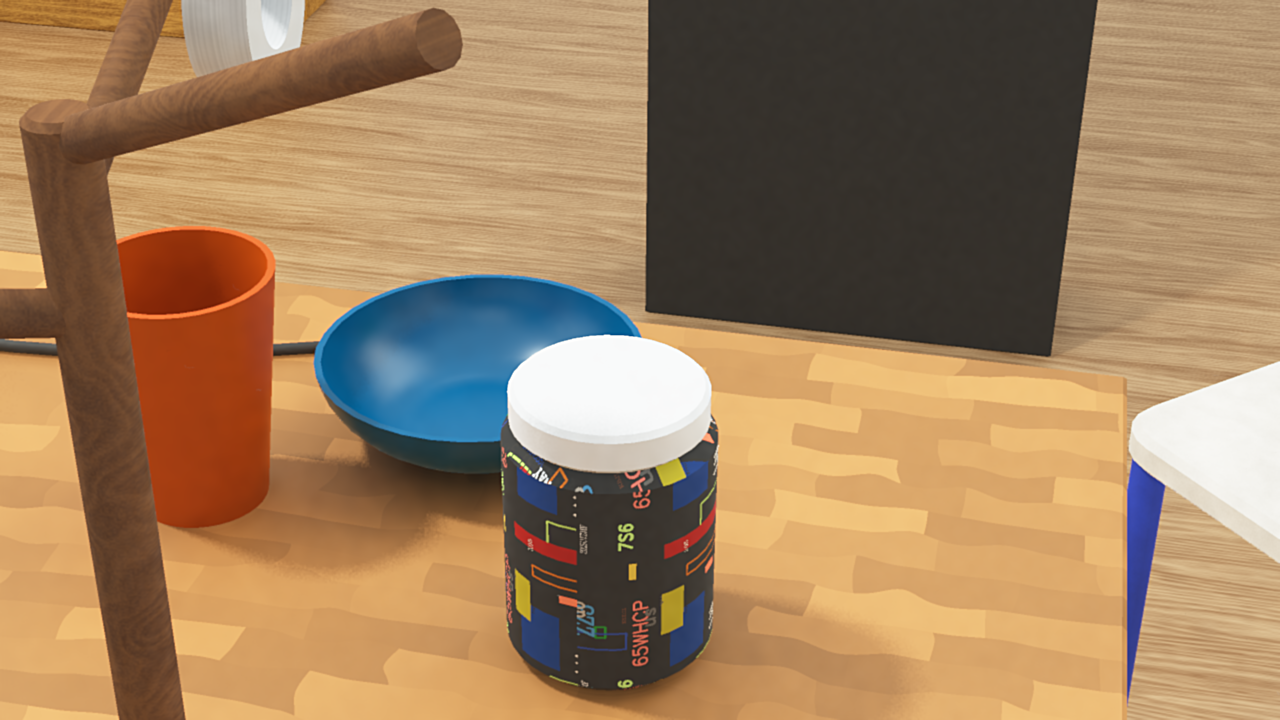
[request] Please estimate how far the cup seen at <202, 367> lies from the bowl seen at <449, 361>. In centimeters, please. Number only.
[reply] 16.5
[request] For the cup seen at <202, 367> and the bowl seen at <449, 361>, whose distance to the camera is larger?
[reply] bowl
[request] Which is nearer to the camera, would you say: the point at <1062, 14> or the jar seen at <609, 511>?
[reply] jar seen at <609, 511>
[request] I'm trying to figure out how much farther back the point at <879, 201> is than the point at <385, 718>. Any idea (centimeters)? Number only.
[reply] 173.7
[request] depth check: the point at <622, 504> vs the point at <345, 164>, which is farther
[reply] point at <345, 164>
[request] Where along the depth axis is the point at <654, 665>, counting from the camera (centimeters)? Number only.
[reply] 69.5
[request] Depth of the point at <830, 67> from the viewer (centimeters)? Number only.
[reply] 235.2
